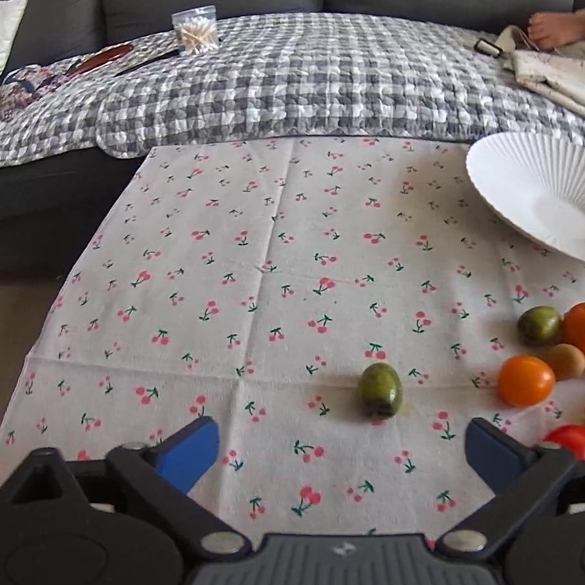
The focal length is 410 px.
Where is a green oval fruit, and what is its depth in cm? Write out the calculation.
Pixel: (380, 391)
Endpoints: (374, 363), (387, 417)
Apparent size = √((387 − 374)² + (417 − 363)²) = 56 px
Physical size ≈ 3.3 cm
Distance = focal length × physical size / apparent size = 410 × 3.3 / 56 = 24.2 cm
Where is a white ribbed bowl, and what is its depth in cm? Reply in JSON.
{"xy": [562, 194], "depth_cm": 37.8}
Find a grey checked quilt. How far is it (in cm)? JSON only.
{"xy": [282, 74], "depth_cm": 43.6}
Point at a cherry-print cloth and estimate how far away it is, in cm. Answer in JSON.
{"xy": [239, 286], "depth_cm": 31.1}
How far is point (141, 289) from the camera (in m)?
0.31
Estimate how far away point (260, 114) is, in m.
0.43
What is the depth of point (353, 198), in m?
0.38
